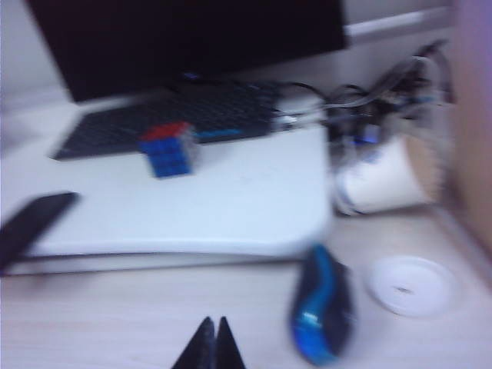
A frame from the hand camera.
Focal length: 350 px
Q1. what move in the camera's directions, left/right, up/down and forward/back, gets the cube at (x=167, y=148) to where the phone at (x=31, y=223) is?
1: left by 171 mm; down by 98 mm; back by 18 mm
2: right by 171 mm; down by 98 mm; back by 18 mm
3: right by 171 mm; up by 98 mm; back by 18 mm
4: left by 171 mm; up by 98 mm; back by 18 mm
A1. 1

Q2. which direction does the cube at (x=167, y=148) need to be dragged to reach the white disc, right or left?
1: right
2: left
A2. 1

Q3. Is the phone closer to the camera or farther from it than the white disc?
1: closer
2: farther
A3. 2

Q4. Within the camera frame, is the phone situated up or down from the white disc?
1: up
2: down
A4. 1

